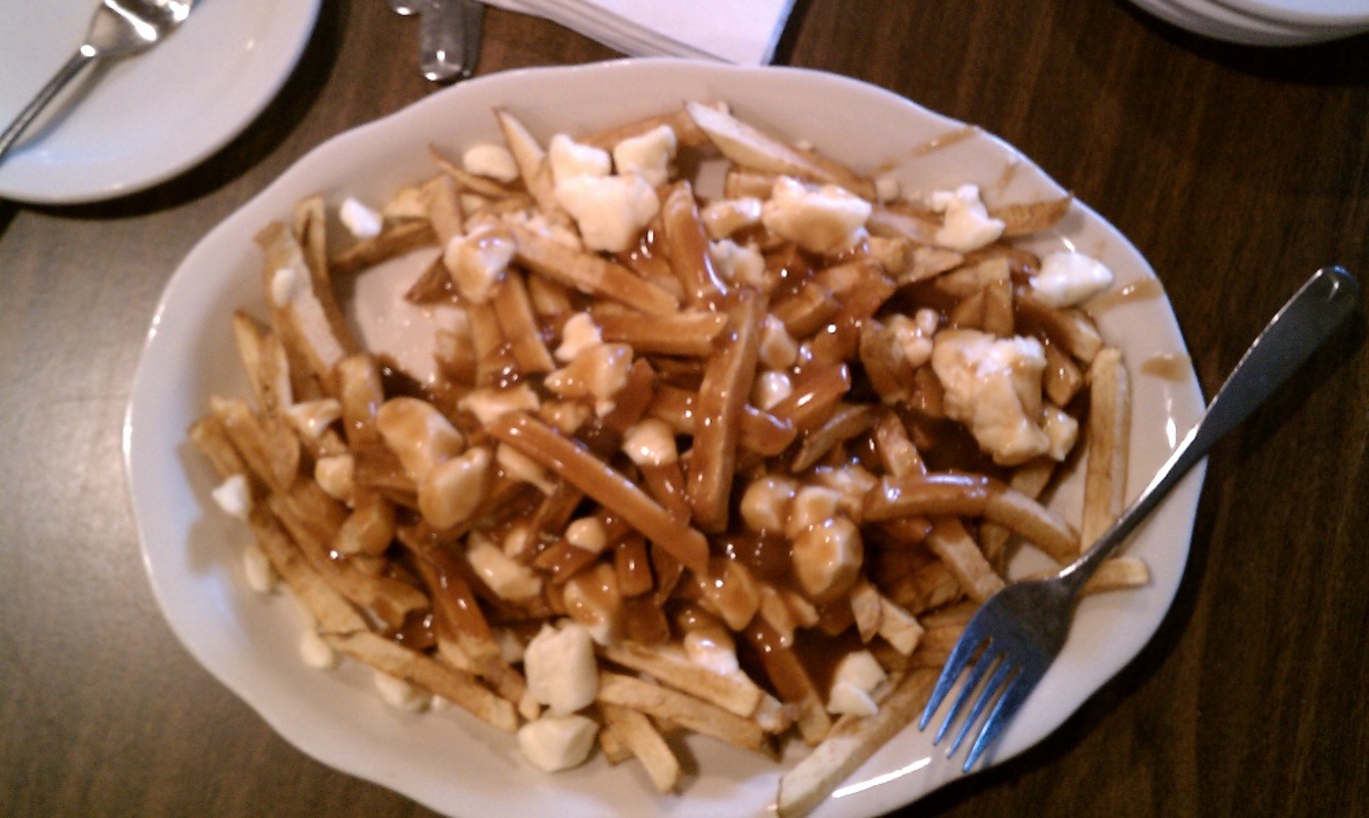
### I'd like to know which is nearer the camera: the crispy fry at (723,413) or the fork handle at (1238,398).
crispy fry

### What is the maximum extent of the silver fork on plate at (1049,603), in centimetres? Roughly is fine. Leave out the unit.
19

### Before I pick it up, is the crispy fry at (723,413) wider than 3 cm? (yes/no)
No

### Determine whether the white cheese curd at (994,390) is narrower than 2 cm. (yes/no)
No

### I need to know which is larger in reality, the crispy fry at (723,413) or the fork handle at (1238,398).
fork handle

